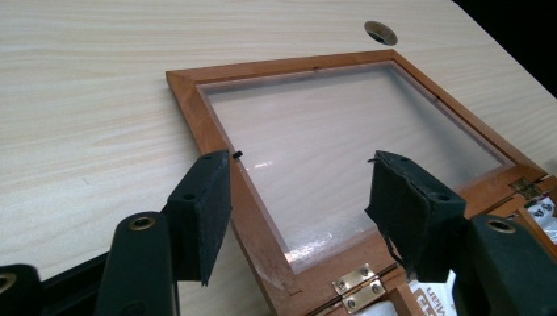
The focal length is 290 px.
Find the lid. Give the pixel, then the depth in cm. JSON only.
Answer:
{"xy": [199, 86], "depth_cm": 22.2}

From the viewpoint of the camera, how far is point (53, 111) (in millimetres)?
193

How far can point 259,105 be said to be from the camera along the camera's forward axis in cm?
24.9

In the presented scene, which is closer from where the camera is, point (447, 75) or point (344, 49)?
point (344, 49)

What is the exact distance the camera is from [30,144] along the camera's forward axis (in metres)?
0.18

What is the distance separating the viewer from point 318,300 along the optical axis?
133 millimetres

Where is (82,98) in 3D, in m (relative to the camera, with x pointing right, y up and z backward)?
(-0.142, 0.043, -0.204)

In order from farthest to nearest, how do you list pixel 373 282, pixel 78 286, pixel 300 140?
pixel 300 140 > pixel 373 282 > pixel 78 286

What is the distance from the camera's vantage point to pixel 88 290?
6.1 cm

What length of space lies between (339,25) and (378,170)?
0.32 m

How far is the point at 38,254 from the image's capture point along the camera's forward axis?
0.15m

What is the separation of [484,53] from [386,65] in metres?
0.24

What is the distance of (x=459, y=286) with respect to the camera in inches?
2.68

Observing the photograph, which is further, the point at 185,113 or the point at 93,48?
the point at 93,48

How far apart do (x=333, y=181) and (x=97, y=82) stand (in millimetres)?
197

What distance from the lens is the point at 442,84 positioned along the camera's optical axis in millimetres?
356

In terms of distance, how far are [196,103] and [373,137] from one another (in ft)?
0.54

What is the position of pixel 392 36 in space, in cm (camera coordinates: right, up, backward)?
(15.4, 16.5, -38.4)
